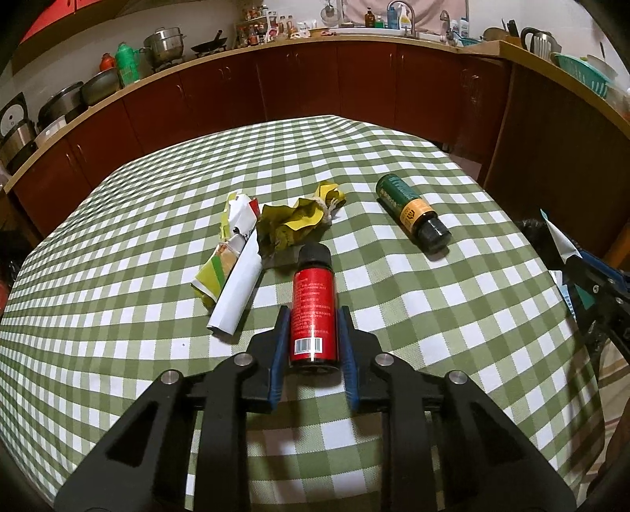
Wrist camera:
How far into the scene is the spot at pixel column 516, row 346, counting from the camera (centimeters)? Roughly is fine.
10
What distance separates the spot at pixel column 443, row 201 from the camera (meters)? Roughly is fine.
0.19
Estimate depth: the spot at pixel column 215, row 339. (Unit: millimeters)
131
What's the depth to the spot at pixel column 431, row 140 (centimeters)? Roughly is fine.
143
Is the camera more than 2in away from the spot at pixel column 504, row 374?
Yes.
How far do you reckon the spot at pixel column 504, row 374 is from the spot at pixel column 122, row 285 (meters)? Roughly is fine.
0.29
